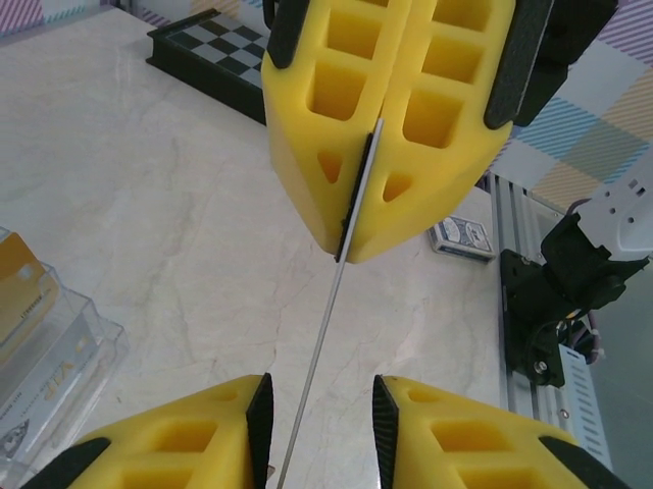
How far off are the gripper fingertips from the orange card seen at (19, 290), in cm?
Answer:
24.6 cm
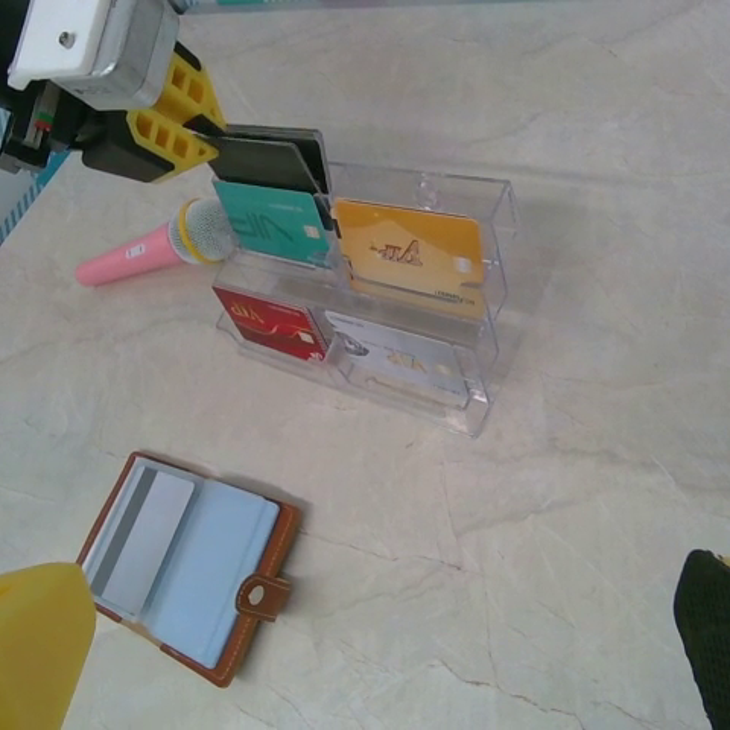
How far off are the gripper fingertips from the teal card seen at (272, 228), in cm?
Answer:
32.1 cm
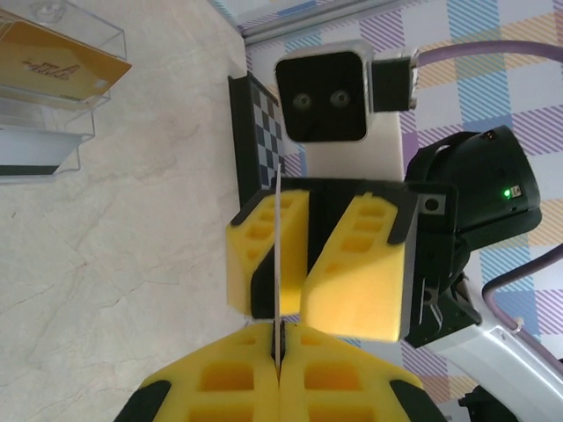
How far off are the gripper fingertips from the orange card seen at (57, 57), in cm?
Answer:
22.2 cm
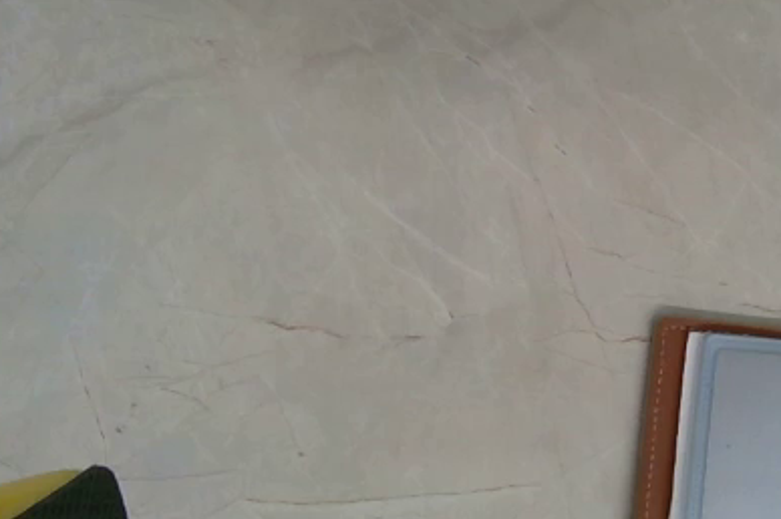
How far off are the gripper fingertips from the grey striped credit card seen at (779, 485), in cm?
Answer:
18.1 cm
